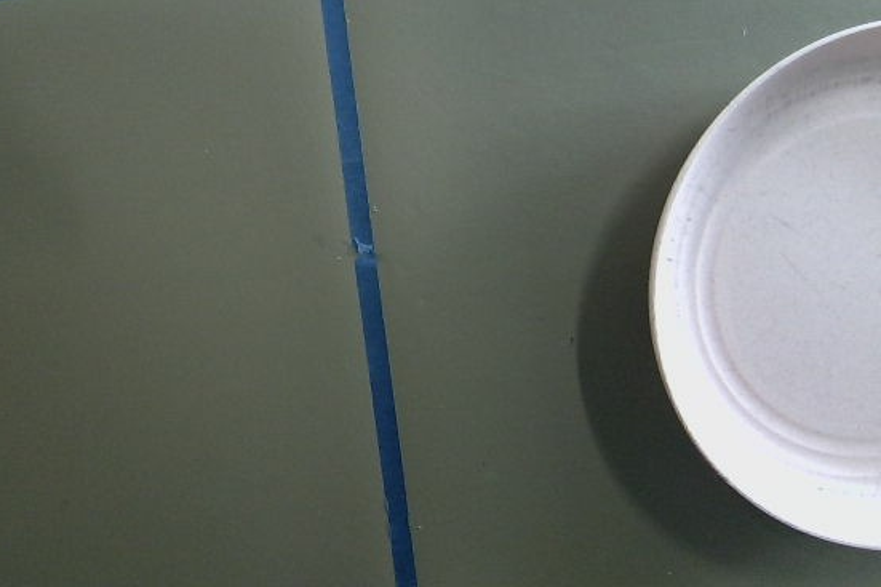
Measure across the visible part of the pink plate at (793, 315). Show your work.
Real size ≈ 18.3 cm
Edges: (765, 72), (765, 511)
Size in pixels = 511 − 72 = 439 px
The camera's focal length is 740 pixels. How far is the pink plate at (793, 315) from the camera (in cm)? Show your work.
Depth = focal length × real size / size in pixels = 740 × 18.3 / 439 = 30.8 cm
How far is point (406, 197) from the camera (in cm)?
33.1
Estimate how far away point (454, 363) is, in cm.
33.7
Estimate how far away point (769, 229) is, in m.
0.328
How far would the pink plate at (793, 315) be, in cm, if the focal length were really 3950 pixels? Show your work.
Depth = focal length × real size / size in pixels = 3950 × 18.3 / 439 = 164.7 cm
